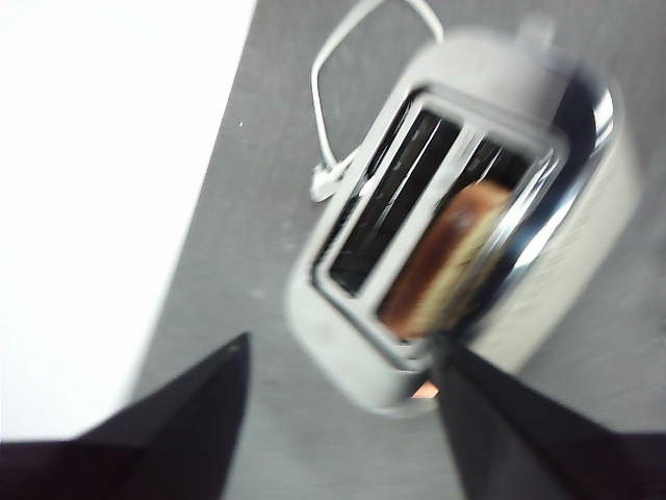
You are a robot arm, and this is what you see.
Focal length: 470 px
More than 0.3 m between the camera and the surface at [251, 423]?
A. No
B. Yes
B.

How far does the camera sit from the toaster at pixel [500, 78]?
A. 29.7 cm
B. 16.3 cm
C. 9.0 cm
A.

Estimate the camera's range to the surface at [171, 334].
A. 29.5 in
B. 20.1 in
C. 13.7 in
A.

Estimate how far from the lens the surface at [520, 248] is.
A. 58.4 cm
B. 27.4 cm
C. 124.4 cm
B.

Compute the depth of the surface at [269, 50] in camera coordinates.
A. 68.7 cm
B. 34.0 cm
A.

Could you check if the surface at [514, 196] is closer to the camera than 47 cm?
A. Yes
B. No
A.

